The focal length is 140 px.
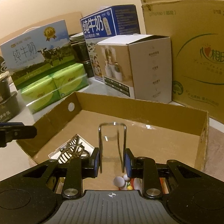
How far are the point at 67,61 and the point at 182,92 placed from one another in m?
0.448

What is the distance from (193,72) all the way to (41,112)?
49.7 cm

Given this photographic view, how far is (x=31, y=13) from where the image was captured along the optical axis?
3.729 ft

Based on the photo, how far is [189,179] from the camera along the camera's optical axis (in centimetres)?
6.0

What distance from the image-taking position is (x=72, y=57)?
541mm

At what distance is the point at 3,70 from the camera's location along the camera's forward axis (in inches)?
34.54

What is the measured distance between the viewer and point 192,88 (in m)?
0.304

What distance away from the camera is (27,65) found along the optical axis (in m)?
0.448

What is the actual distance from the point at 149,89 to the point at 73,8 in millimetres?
1810

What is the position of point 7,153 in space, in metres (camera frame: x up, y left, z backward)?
(-0.119, 0.311, -0.319)

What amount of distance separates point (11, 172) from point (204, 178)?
1.250 ft

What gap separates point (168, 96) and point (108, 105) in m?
0.162

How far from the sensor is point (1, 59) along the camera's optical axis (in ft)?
3.540

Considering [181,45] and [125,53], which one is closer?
[125,53]

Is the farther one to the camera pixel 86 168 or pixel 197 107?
pixel 197 107

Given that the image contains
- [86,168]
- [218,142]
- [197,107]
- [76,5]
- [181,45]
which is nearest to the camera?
[86,168]

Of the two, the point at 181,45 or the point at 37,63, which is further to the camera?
the point at 37,63

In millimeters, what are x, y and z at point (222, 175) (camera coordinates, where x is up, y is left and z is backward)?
(-109, -195, -169)

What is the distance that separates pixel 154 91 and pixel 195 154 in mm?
170

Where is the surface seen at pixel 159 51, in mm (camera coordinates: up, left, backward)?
(135, -106, -278)

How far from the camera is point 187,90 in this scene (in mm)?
321

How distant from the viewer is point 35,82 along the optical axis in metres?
0.470

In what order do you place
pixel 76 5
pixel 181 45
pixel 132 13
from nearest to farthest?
pixel 181 45
pixel 132 13
pixel 76 5
